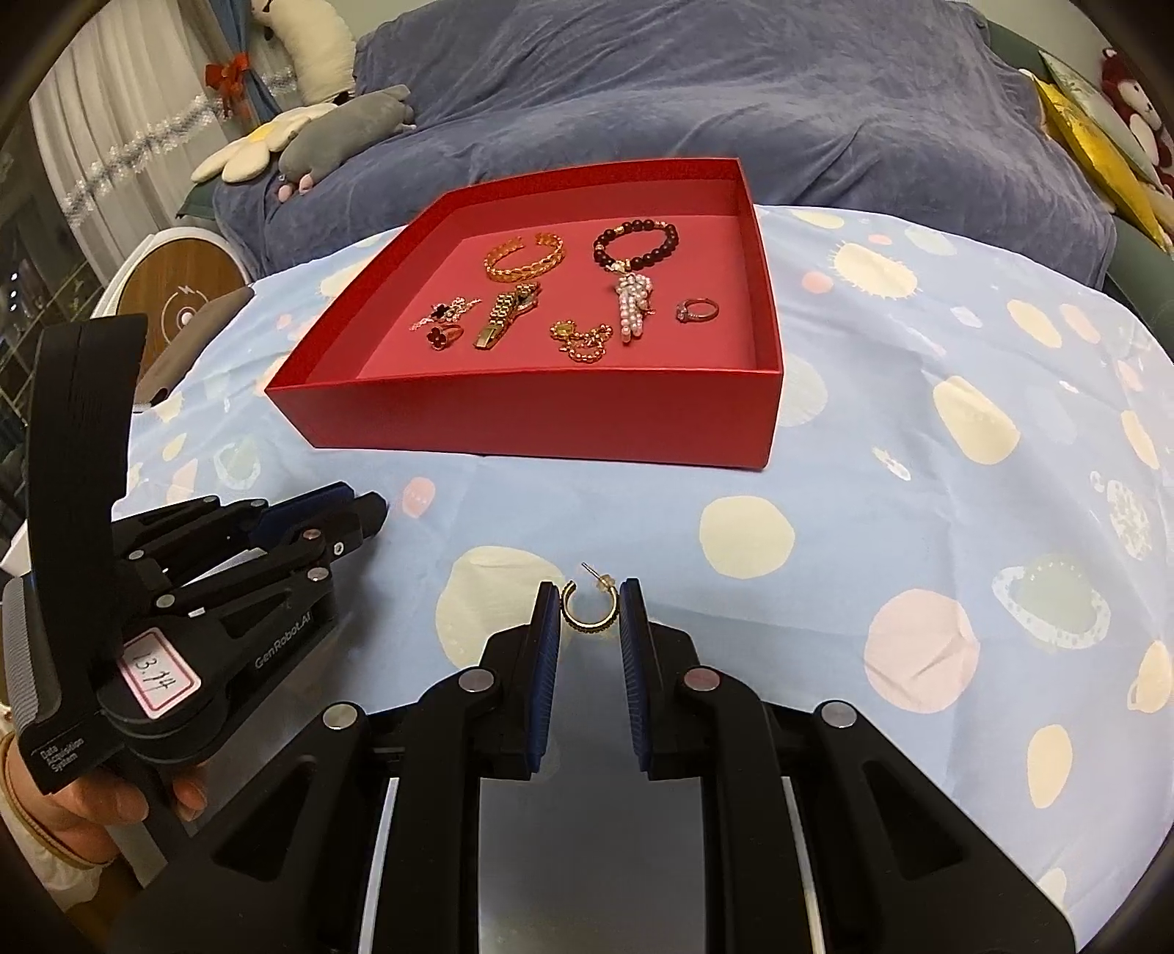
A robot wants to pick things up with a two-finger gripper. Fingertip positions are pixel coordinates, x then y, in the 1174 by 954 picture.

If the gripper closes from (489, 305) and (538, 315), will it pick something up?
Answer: Yes

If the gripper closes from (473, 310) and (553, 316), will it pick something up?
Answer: Yes

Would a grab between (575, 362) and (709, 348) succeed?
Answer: No

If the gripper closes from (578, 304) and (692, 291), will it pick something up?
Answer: Yes

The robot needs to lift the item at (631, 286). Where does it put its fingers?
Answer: [[603, 310], [666, 304]]

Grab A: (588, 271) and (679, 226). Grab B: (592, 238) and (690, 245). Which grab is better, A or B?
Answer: B

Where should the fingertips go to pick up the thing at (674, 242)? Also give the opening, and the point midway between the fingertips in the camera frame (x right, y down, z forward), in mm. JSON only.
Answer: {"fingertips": [[586, 238], [668, 269]], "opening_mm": 81, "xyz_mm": [25, -150, 277]}

